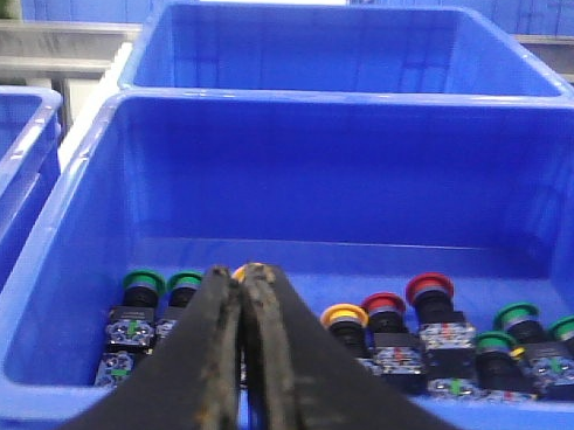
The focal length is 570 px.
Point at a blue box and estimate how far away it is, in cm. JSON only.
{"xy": [374, 50], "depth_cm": 78.0}
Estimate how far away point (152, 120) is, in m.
0.508
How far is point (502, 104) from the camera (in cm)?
50.2
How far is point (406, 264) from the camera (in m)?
0.558
